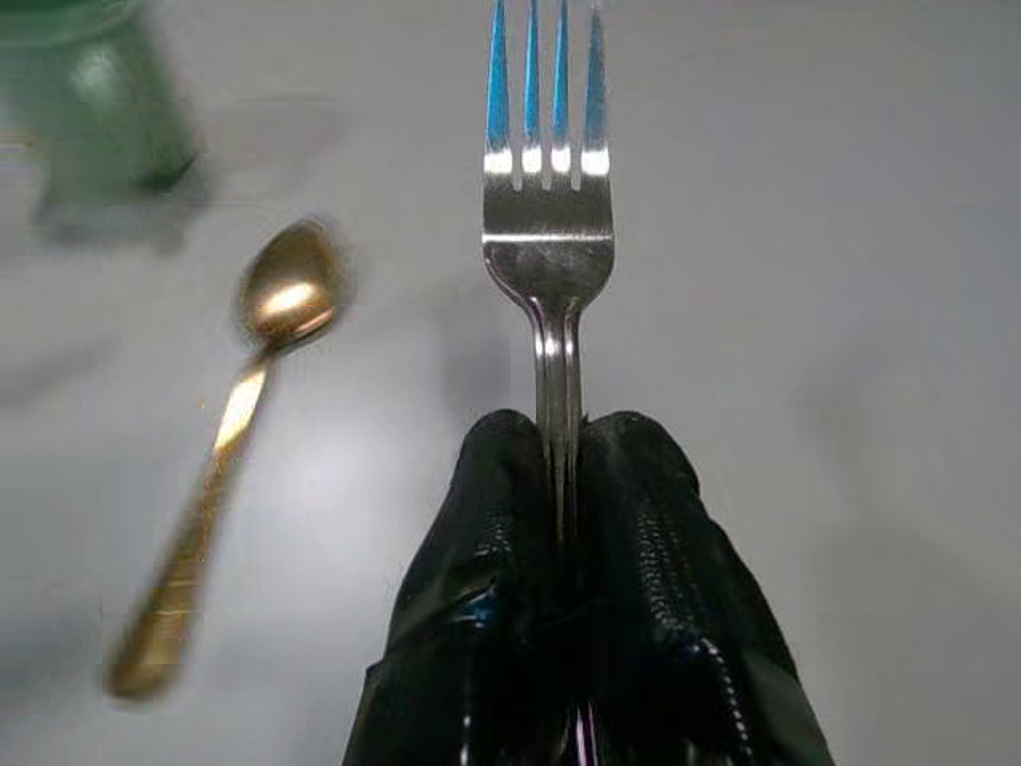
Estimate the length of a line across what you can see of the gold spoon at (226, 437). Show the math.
True span ≈ 17.7 cm
Opposite edges: (113, 693), (320, 227)
Span in the image = √((320 - 113)² + (693 - 227)²) = 510 px
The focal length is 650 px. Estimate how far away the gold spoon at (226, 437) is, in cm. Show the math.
Depth = focal length · true span / span in the image = 650 · 17.7 / 510 = 22.6 cm
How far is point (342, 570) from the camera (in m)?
0.18
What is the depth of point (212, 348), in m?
0.24
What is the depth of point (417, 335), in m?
0.25
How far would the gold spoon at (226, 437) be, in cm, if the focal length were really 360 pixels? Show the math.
Depth = focal length · true span / span in the image = 360 · 17.7 / 510 = 12.5 cm
